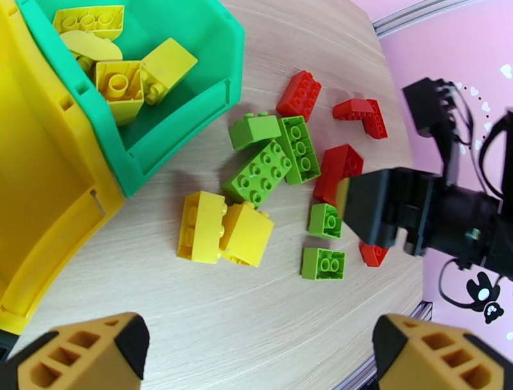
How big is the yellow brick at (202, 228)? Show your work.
Real span ~ 4.7 cm
Opposite edges: (198, 261), (207, 192)
Apparent span = sqrt((207 - 198)**2 + (261 - 192)**2) = 70 px
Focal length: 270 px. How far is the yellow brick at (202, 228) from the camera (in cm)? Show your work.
Depth = focal length * real span / apparent span = 270 * 4.7 / 70 = 18.1 cm
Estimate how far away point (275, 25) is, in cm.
29.3
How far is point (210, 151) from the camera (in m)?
0.223
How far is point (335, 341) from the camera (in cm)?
29.5
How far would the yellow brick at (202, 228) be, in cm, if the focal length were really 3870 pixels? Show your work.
Depth = focal length * real span / apparent span = 3870 * 4.7 / 70 = 259.8 cm
